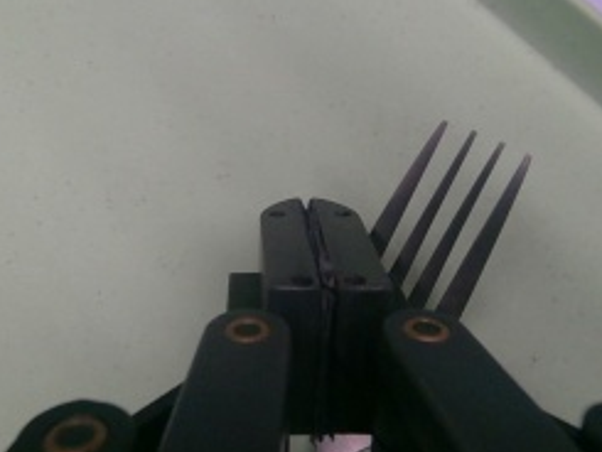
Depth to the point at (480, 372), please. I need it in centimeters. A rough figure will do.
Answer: Somewhere near 6 cm.
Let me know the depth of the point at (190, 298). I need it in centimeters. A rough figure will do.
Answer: Around 11 cm.
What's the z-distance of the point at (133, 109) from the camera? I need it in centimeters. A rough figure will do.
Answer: About 12 cm.
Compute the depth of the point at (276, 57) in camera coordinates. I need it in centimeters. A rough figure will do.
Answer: Somewhere near 13 cm.
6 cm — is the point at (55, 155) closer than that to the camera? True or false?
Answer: False
